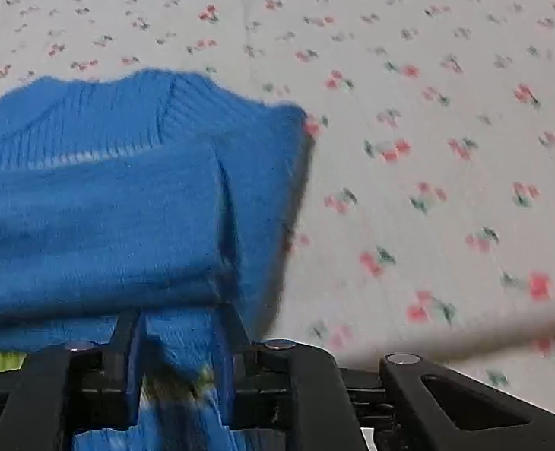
Input: How far is point (483, 202) from where the picture was taken in centimetres?
Output: Roughly 21.1cm.
Input: Check which of point (481, 449) and point (315, 182) is farther from the camera.
Output: Point (315, 182).
Input: Could you estimate how far point (502, 227) is from the camera in centimetres?
Output: Roughly 20.0cm.
